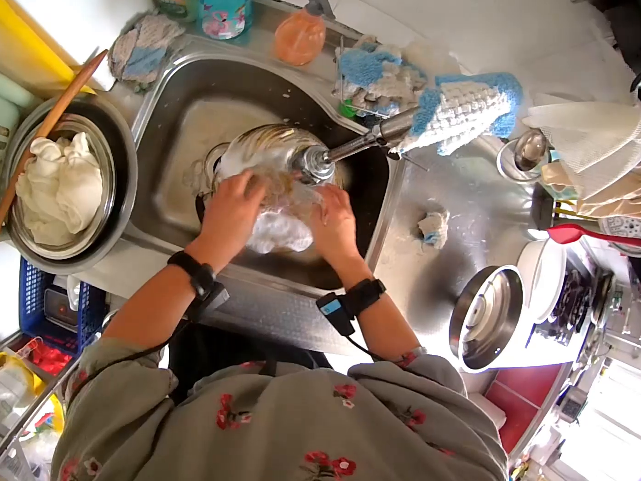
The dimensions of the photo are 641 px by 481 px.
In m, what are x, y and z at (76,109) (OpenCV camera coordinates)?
(-0.375, -0.210, 0.285)

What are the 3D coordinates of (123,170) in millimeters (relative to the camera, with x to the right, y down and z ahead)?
(-273, -99, 318)

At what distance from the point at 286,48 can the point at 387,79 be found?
0.24 metres

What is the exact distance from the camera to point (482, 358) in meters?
0.57

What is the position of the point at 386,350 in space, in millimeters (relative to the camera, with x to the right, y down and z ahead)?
(99, 157, 380)

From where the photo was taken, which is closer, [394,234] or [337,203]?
[337,203]

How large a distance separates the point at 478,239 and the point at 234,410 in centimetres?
65.1

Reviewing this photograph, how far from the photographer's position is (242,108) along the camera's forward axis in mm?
601

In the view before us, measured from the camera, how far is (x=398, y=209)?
1.811 ft

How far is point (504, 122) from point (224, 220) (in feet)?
1.23

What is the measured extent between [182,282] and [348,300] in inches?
9.17

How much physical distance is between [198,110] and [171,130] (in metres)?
0.08

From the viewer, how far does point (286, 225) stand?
50.5 centimetres

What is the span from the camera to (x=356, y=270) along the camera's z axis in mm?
396

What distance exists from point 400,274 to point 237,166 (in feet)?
1.25

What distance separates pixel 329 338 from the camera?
0.52 m

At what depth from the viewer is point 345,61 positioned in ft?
0.95

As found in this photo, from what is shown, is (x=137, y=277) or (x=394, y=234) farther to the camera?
(x=394, y=234)

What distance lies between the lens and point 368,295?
39.7 centimetres

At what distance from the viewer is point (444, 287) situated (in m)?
0.61
